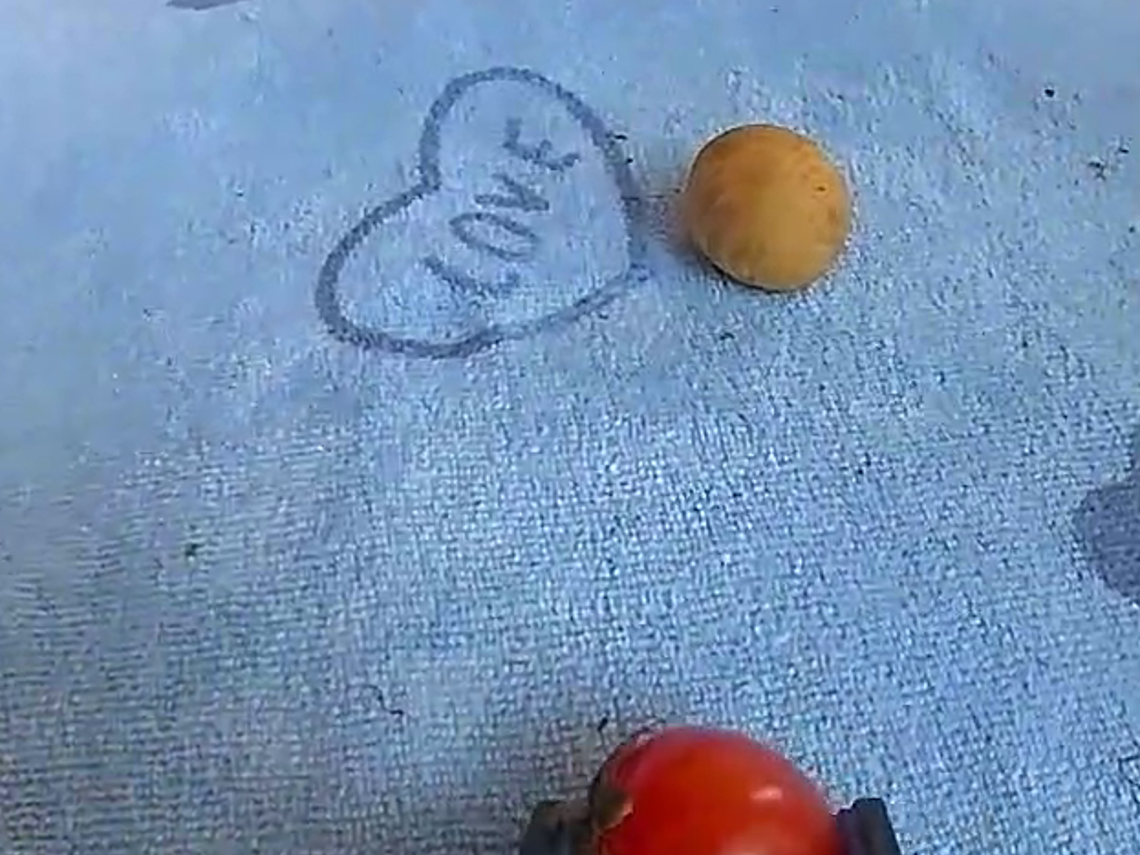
**Is a leftward sweep from the image centre the one that risks meeting the tan round fruit near (767, 205)?**
no

**Is there more horizontal room between the tan round fruit near (767, 205) and the right edge of the photo than between it and the left edge?**
no

